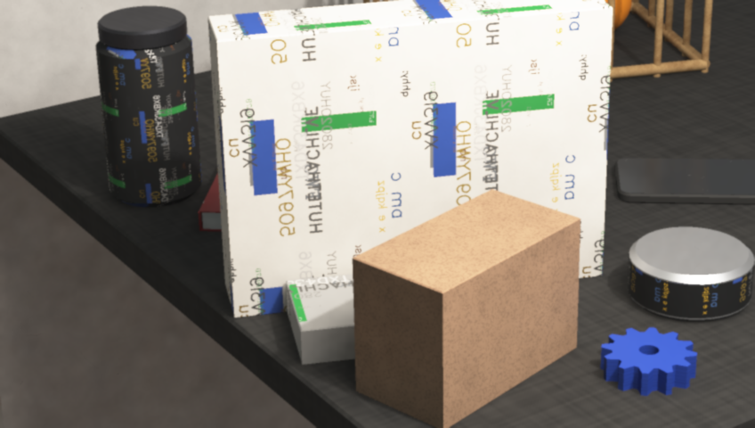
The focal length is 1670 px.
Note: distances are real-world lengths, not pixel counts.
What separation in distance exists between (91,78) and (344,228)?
20.84 inches

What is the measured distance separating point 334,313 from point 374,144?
0.12m

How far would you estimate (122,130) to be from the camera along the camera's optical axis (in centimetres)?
129.0

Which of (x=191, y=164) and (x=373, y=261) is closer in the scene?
(x=373, y=261)

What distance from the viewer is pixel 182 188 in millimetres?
1317

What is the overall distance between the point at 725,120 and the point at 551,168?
36.6cm

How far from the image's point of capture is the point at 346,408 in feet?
3.40

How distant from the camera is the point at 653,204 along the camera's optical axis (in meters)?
1.30

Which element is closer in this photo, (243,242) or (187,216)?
(243,242)

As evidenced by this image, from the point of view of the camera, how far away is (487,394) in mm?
1033

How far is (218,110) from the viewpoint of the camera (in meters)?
1.10

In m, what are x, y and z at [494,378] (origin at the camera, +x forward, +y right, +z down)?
(1.035, 0.073, 0.102)

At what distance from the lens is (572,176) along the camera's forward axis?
3.790ft

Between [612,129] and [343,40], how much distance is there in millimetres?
433

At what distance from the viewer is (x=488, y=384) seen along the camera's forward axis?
1031 mm

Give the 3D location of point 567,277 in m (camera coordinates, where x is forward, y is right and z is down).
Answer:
(1.066, 0.121, 0.041)

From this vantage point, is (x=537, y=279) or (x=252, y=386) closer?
(x=537, y=279)
